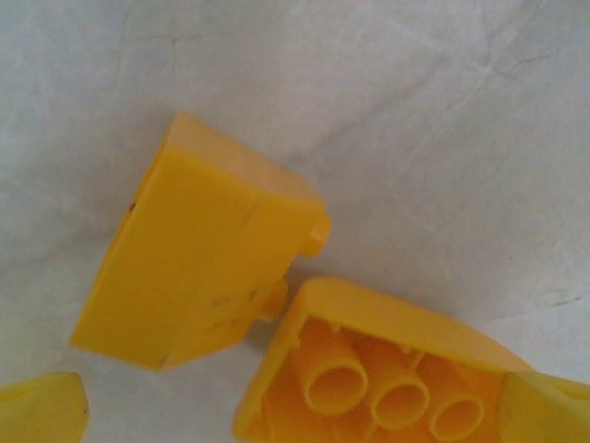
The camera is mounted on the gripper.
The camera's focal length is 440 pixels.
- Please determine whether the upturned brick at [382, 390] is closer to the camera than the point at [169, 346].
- No.
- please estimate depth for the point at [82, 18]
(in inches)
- About 2.8 inches.
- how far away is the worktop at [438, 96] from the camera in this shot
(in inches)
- About 3.5 inches.
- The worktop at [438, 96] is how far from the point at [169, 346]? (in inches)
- About 2.7 inches.
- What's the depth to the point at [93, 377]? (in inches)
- About 3.8 inches.
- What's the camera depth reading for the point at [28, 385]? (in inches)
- About 3.2 inches.
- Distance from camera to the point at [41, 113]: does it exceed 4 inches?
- No.
